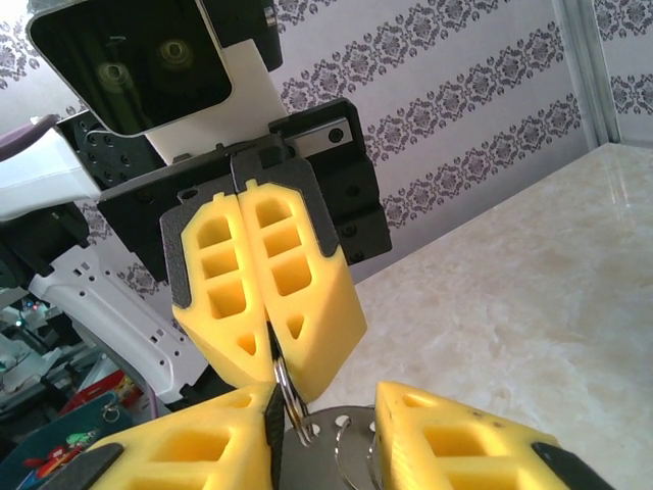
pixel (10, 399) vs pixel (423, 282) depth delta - 46.5 centimeters
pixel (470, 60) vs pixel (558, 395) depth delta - 30.8 centimeters
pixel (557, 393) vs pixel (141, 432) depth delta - 32.5 centimeters
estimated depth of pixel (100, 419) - 73.9 centimeters
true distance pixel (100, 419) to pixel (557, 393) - 75.5 centimeters
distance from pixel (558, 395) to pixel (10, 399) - 137.5 centimeters
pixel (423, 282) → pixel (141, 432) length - 62.5 centimeters
